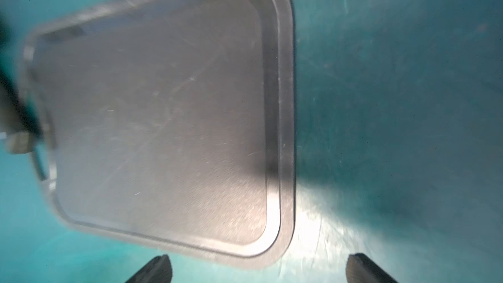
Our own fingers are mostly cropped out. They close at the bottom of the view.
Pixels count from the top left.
Tell me the horizontal and vertical moves to align the end effector with the board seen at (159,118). (in cm)
Left: 8.8 cm, up: 4.8 cm.
Along the gripper's pointing direction, would the board lie beyond a 20 cm advance?
Nope.
